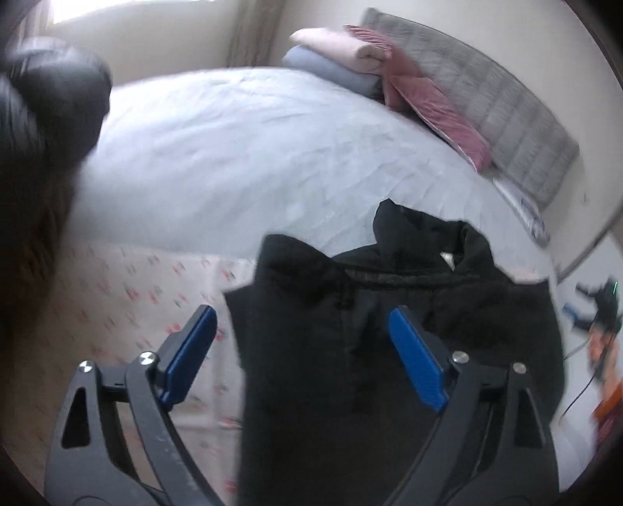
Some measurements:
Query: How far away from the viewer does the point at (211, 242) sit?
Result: 0.246 m
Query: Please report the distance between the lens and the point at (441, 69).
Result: 0.939 m
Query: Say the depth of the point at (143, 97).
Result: 0.457 m
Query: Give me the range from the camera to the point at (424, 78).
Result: 0.925 m
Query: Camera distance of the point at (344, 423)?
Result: 0.150 m
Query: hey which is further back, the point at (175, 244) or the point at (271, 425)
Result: the point at (175, 244)
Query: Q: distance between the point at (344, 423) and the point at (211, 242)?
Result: 0.217 m
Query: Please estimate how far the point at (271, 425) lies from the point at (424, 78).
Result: 1.456 m
